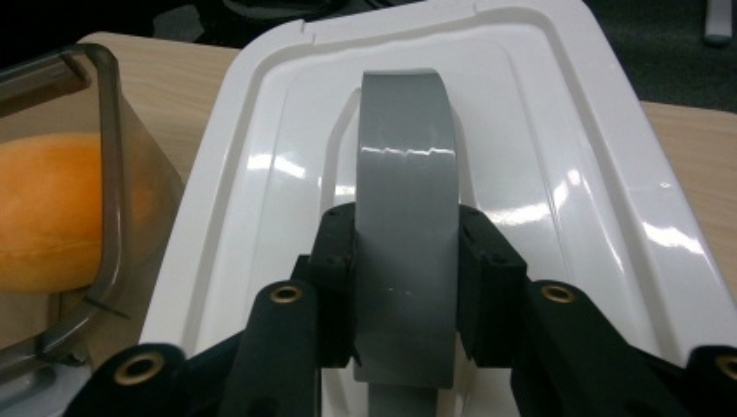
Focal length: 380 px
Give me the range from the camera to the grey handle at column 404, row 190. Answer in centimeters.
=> 8.4cm
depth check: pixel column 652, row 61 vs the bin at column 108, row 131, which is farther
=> pixel column 652, row 61
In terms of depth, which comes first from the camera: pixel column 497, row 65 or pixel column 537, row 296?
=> pixel column 537, row 296
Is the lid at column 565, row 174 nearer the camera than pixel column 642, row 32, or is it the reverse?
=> the lid at column 565, row 174
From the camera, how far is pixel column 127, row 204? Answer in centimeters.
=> 19.2cm
